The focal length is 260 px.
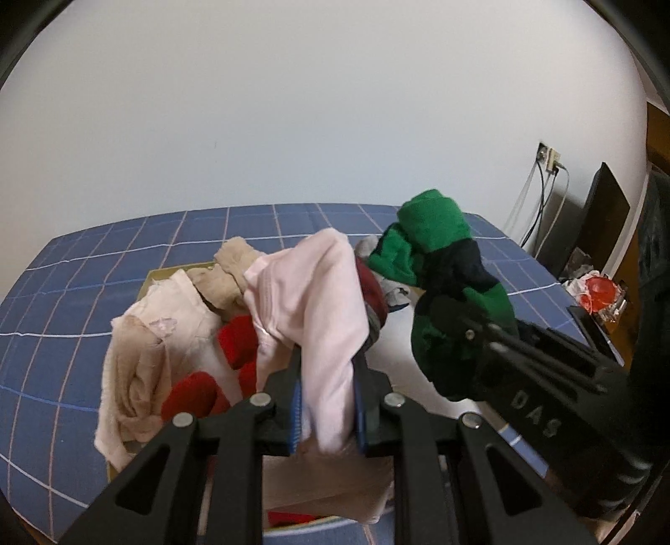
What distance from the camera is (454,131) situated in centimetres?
45.8

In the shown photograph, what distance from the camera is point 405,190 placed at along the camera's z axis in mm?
542

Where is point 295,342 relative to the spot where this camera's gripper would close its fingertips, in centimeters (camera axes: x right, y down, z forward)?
(-1.5, -0.8, -1.4)

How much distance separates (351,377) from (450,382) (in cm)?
7.7

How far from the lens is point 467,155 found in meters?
0.504

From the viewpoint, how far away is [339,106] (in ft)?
1.296

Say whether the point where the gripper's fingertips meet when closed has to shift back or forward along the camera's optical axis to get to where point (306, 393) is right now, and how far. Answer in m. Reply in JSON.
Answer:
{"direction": "back", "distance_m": 0.041}

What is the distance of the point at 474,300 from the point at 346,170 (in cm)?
43.5

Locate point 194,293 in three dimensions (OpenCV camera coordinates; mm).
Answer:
(-116, 7, 200)

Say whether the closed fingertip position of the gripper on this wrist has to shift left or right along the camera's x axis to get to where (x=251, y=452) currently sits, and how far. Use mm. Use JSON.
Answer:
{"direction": "left", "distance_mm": 20}

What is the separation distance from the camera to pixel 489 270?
39.6 centimetres

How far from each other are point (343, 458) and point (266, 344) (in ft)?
0.213

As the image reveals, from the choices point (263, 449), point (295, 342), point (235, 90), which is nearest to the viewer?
point (263, 449)

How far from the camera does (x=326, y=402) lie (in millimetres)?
86

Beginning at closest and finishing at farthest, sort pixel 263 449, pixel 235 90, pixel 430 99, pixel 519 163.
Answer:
pixel 263 449
pixel 235 90
pixel 430 99
pixel 519 163

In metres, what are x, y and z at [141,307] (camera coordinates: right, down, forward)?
(-0.139, 0.016, 0.153)

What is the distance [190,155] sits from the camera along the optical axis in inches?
15.18

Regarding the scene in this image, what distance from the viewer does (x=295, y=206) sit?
0.497 m

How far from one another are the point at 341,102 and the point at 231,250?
14.70 inches

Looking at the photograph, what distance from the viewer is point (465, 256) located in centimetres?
13.4

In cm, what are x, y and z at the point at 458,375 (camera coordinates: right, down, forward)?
(7.6, 5.2, 12.8)

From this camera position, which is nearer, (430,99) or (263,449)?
(263,449)

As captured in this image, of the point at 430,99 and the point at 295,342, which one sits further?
the point at 430,99

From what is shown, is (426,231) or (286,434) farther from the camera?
(426,231)

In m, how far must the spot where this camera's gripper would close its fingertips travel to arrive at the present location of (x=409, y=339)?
0.152

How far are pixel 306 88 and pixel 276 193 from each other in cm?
22.0

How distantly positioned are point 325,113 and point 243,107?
0.500 feet
